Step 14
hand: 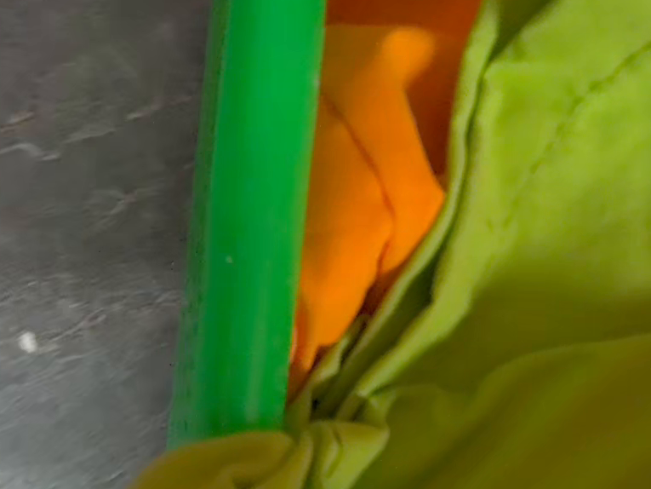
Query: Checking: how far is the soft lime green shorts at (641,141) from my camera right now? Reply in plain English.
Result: As far as I can tell, the soft lime green shorts at (641,141) are 4.4 inches from the camera.
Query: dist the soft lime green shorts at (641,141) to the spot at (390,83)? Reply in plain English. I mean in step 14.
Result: From the soft lime green shorts at (641,141) to the spot at (390,83) it is 1.7 inches.
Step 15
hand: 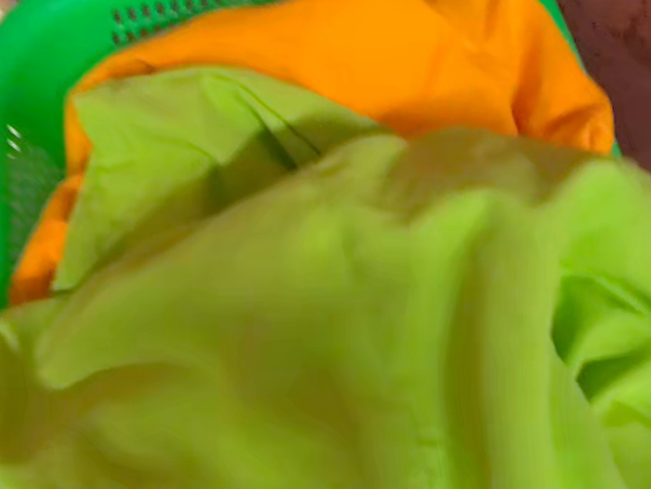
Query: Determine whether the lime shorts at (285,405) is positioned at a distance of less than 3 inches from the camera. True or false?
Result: false
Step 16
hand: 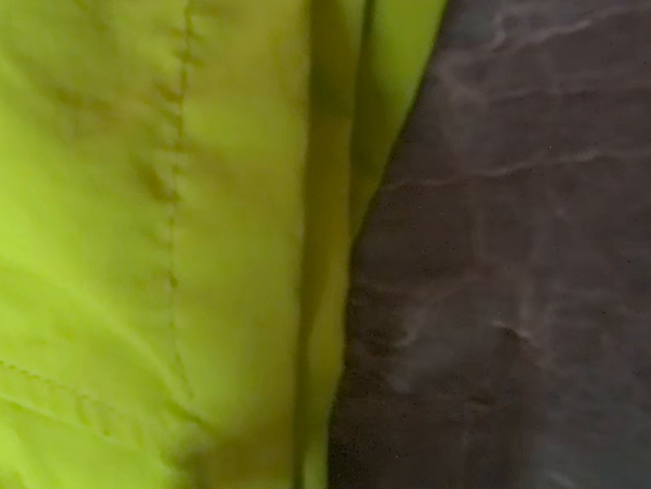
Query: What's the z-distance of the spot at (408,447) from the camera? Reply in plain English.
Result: The camera's distance to the spot at (408,447) comes out to 4.2 inches.
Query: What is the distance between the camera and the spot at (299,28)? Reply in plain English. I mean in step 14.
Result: Measured from the camera, the spot at (299,28) is 3.2 inches away.
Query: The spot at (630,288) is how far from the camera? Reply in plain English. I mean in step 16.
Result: The distance between the lens and the spot at (630,288) is 4.0 inches.
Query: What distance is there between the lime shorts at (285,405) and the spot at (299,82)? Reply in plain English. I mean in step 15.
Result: Measured in 3D, the distance from the lime shorts at (285,405) to the spot at (299,82) is 4.9 inches.
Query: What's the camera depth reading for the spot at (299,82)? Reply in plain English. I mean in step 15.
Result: Measured from the camera, the spot at (299,82) is 9.0 inches away.
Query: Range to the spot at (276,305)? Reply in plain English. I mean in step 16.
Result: The photo places the spot at (276,305) at a depth of 3.9 inches.
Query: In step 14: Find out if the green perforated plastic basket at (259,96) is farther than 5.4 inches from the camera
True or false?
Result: false
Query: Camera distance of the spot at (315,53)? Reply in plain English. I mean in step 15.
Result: The camera sees the spot at (315,53) at a depth of 9.1 inches.
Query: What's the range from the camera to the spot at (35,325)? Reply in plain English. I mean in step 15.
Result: The distance from the camera to the spot at (35,325) is 7.2 inches.
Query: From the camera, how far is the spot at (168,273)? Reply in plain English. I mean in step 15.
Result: Relative to the camera, the spot at (168,273) sits at a depth of 6.5 inches.
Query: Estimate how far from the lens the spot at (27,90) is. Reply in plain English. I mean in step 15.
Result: The camera is separated from the spot at (27,90) by 9.8 inches.
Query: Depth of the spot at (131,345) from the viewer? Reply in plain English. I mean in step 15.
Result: In camera coordinates, the spot at (131,345) has a depth of 6.5 inches.
